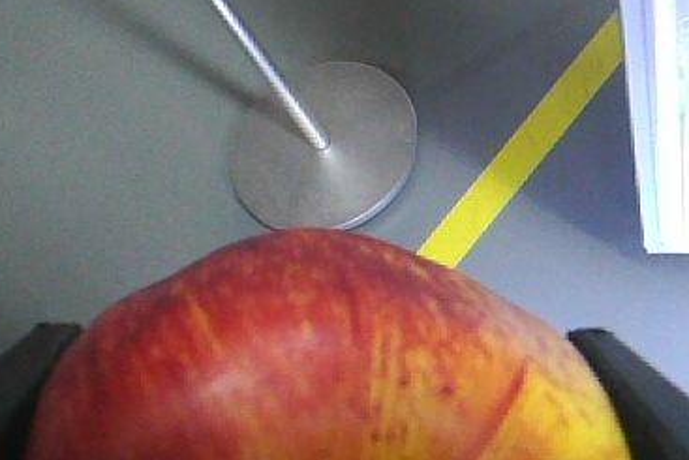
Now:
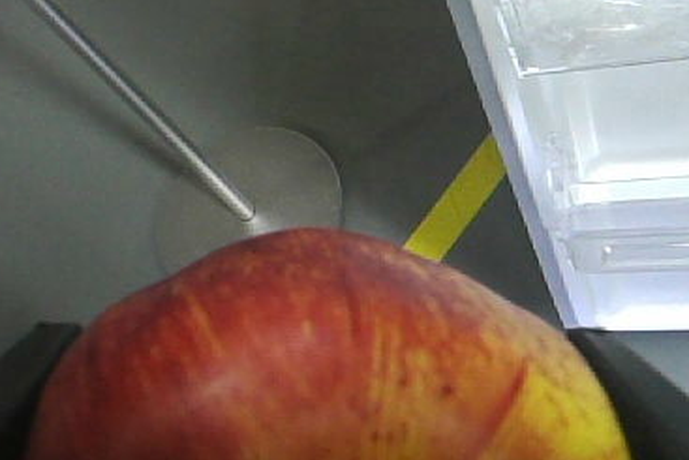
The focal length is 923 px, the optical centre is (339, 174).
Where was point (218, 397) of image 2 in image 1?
moved
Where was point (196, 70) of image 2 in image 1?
[267, 6]
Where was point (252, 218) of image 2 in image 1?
[326, 149]
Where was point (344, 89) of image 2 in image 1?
[420, 24]
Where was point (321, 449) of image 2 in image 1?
moved
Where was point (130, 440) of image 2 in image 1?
on the gripper
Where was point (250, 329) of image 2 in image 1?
moved
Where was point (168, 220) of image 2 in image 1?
[240, 150]
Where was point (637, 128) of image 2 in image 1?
out of view
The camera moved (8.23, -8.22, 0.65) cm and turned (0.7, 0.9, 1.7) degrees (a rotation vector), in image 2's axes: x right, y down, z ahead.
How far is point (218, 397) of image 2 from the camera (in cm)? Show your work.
In image 1: it moved, so can't triangulate
Depth ≈ 8.1 cm
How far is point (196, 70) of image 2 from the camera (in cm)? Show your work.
In image 1: (267, 6)
Lens distortion: small
Without the rotation = (267, 6) rotated by (-0.7, -0.9, -1.7) degrees = (248, 20)
Parallax in x = 248 − 196 = 52 px
Pixels from centre = 248 − 339 = -91 px
Depth = (focal length × move right − pixels from centre × move ahead) / parallax = (923 × 8.23 − (-91) × 0.65) / 52 = (7596.29 − (-59.15)) / 52 = 7655.44 / 52 = 147.2 cm
